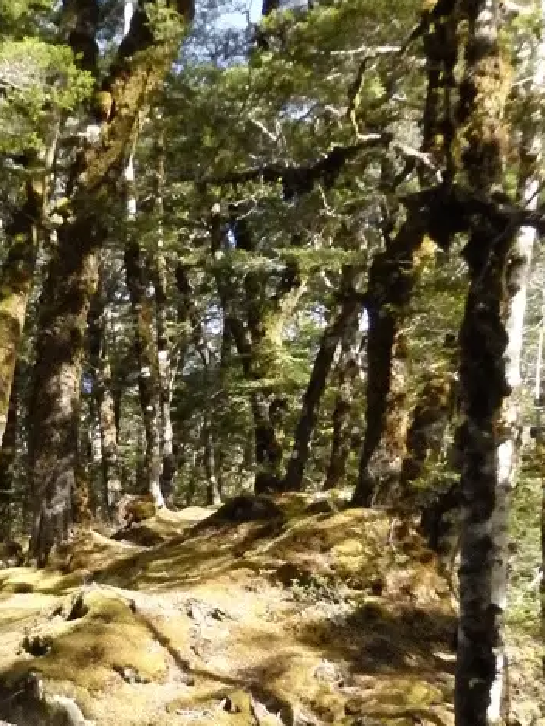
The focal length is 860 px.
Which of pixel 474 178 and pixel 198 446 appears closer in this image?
pixel 474 178

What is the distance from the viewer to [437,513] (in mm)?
13999

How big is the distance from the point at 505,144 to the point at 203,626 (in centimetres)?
734

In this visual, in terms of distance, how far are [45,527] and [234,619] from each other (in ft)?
15.5

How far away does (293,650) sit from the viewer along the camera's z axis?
10921mm

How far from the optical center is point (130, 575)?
1319 centimetres

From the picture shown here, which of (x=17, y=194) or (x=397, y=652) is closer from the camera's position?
(x=397, y=652)

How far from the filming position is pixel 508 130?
640 cm

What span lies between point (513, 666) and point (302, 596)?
310 cm

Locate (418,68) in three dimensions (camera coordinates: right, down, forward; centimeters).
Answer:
(141, -288, 976)

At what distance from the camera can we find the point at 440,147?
385 inches

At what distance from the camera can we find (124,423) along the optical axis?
123 feet

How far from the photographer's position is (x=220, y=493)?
36077mm

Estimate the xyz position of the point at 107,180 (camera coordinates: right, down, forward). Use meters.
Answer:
(-2.67, -2.83, 14.20)

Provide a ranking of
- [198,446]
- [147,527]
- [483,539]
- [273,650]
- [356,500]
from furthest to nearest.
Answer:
[198,446] > [147,527] > [356,500] > [273,650] > [483,539]

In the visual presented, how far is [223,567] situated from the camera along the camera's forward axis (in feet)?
42.7

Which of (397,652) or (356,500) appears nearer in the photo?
(397,652)

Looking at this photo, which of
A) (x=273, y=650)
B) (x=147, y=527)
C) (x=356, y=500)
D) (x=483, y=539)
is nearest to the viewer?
(x=483, y=539)

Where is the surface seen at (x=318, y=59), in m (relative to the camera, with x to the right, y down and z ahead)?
(0.40, -3.02, 9.73)

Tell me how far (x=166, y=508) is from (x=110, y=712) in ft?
35.7

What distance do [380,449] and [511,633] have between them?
137 inches

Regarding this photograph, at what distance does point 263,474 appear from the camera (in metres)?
19.8

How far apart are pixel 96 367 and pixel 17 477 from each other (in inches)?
270
